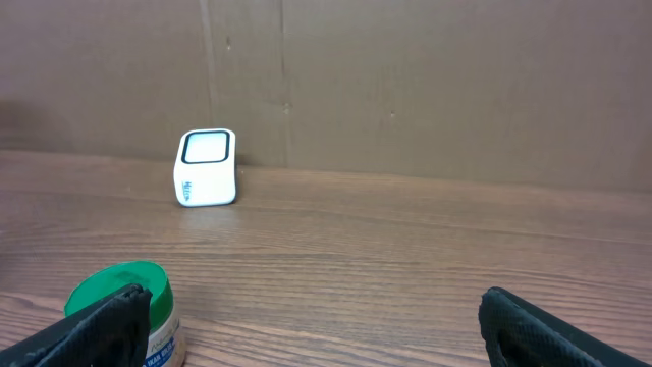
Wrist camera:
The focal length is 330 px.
### What forward advance puts the fingertips level with the jar?
0.130 m.

### How should I move, left or right, to get my gripper in line with the jar?
Left.

